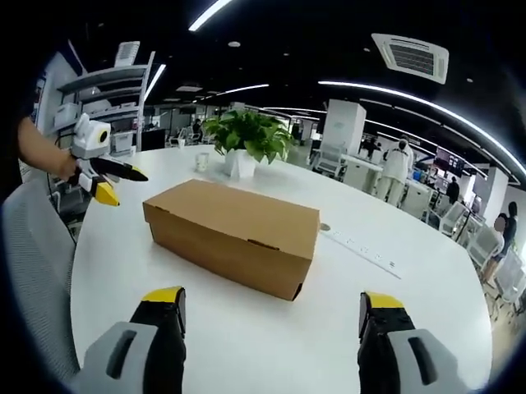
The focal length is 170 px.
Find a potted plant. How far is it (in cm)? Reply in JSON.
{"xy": [247, 135], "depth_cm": 63.3}
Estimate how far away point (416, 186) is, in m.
2.08
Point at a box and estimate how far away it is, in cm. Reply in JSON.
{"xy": [255, 240], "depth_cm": 21.2}
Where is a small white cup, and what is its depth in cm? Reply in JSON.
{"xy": [201, 158], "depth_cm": 73.7}
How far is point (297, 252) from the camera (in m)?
0.20
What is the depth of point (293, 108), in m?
5.42
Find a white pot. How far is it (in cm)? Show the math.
Pixel: (240, 164)
Endpoints: (225, 164), (255, 164)
Size in the image = 255 - 225 = 30 px
Actual size ≈ 13.1 cm
Distance from the camera = focal length · actual size / size in the image = 170 · 13.1 / 30 = 74.2 cm
